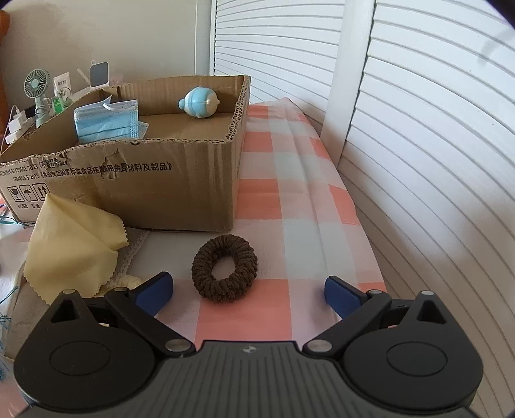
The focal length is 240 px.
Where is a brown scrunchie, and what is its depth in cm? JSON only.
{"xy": [231, 288], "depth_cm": 13.8}
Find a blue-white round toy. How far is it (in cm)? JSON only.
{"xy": [201, 102], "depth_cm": 29.2}
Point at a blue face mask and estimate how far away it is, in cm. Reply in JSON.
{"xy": [99, 121], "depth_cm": 23.1}
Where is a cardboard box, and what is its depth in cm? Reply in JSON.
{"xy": [176, 179], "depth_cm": 14.3}
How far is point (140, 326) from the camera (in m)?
0.063
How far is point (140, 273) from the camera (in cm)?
15.4
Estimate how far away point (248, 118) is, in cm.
34.6
